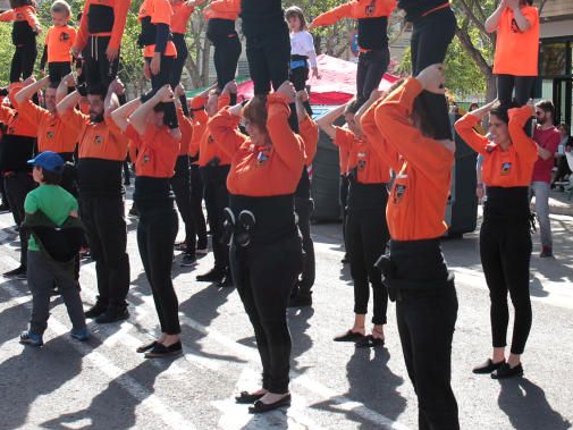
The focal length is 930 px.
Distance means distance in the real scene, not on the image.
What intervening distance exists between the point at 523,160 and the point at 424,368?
306 cm

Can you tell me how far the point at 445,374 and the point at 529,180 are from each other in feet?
9.59

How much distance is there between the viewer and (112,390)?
6735 mm

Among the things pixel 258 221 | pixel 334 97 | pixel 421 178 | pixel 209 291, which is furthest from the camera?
pixel 334 97

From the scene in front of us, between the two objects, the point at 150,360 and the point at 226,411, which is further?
the point at 150,360

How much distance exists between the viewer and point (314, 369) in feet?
23.6

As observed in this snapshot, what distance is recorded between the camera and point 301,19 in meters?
11.8

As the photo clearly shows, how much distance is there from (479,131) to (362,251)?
1.75 metres

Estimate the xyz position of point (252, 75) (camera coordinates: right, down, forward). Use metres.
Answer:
(-0.29, -1.19, 7.98)

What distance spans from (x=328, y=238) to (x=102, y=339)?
6294 millimetres

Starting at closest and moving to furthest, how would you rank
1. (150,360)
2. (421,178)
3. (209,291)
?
1. (421,178)
2. (150,360)
3. (209,291)

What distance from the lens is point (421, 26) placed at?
5.52m

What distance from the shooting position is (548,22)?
29.3m

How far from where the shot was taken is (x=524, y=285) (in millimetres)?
6784

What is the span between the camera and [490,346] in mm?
7813

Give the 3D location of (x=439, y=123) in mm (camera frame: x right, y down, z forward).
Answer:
(768, -461, 4624)

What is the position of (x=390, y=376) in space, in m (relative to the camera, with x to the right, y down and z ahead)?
(0.78, 1.19, 6.93)

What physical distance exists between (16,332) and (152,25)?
11.0 feet

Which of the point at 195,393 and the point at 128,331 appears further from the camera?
the point at 128,331

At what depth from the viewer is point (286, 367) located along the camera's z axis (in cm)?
624

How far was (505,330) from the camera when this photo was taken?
6.99 meters

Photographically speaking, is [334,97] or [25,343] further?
[334,97]

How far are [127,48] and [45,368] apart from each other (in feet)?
125
